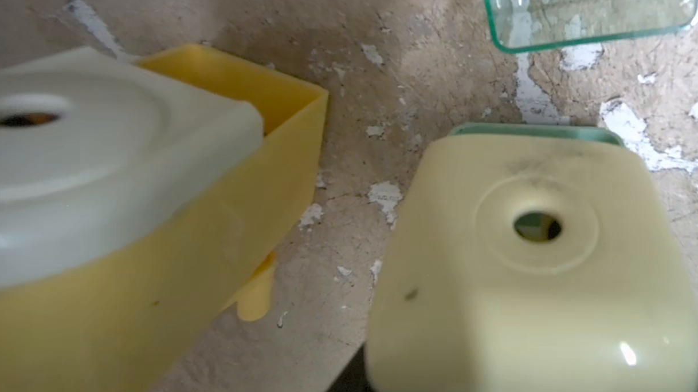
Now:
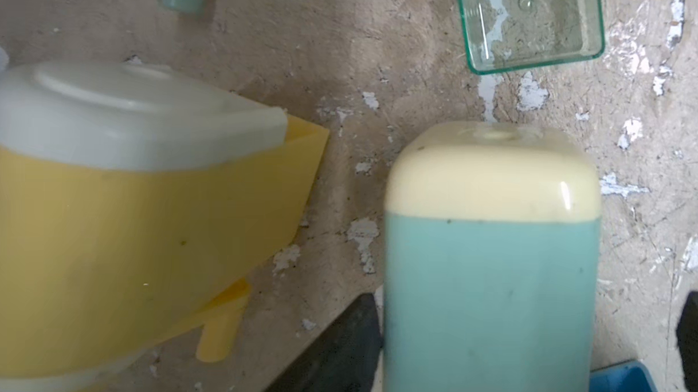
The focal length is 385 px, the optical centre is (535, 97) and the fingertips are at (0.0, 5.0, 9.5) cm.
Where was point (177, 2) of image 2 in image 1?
out of view
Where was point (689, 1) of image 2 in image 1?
out of view
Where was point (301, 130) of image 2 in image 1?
[287, 108]
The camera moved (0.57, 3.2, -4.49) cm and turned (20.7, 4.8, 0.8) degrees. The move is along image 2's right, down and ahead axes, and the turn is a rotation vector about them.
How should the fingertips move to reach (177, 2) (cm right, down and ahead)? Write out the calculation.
Match in image 1: out of view, so can't triangulate
Depth by eye ≈ 13.3 cm
Right of the camera ≈ -12.4 cm
Down from the camera ≈ -3.1 cm
Offset = (right, down, depth) - fingertips = (-12.4, -3.1, 13.3) - (0.0, 5.0, 9.5) = (-12.4, -8.1, 3.8) cm
If I closed now, would that point be between the fingertips? no
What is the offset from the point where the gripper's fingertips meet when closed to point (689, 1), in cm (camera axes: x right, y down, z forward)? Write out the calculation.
Match in image 1: out of view, so can't triangulate
Depth by eye ≈ 16.9 cm
Right of the camera ≈ 6.8 cm
Down from the camera ≈ -4.0 cm
Offset = (right, down, depth) - fingertips = (6.8, -4.0, 16.9) - (0.0, 5.0, 9.5) = (6.8, -9.0, 7.4) cm
If I closed now, would that point be between the fingertips? no
